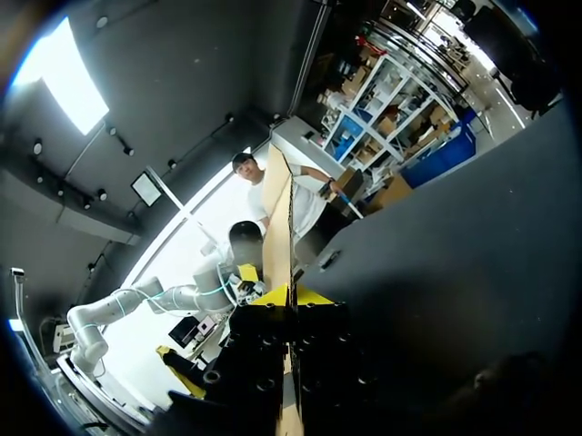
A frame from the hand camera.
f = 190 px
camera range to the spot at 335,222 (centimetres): 150.5
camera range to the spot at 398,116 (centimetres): 202.4
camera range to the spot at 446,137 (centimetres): 150.5
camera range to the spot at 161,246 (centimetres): 288.1
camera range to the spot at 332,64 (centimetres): 307.6
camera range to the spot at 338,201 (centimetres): 214.0
